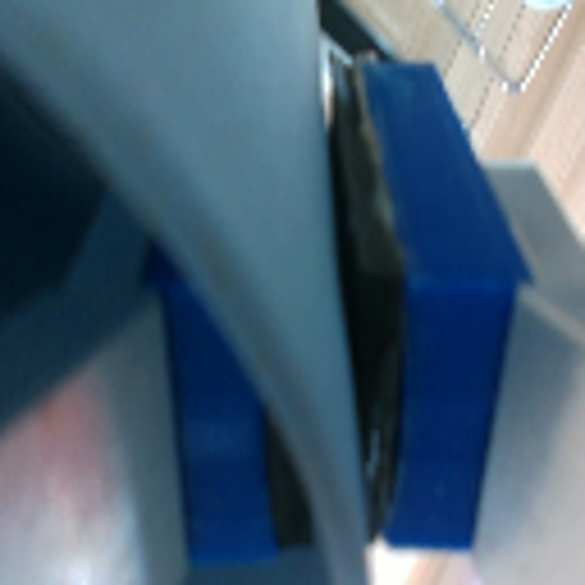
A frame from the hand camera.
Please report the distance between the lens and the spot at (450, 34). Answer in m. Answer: 0.360 m
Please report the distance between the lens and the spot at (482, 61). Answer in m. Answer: 0.368 m
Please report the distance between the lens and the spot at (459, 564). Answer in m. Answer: 0.516 m
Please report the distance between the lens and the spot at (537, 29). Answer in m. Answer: 0.367 m
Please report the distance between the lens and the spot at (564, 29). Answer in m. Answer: 0.371 m
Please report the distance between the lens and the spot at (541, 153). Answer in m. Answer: 0.396 m
